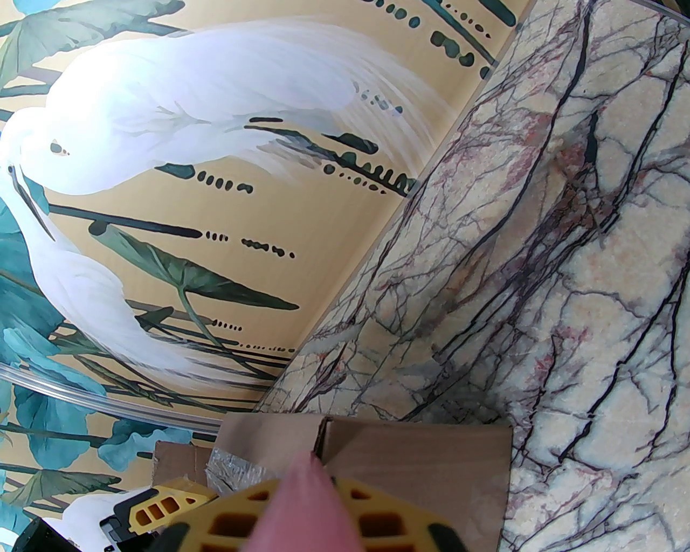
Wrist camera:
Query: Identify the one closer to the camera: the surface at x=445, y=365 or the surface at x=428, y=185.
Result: I'd say the surface at x=445, y=365.
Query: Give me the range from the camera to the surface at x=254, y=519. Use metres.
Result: 0.067 m from the camera.
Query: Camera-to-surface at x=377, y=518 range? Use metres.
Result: The depth is 0.067 m.
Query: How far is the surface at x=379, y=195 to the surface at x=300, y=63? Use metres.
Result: 0.206 m
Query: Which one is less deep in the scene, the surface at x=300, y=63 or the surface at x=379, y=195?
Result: The surface at x=300, y=63, it seems.
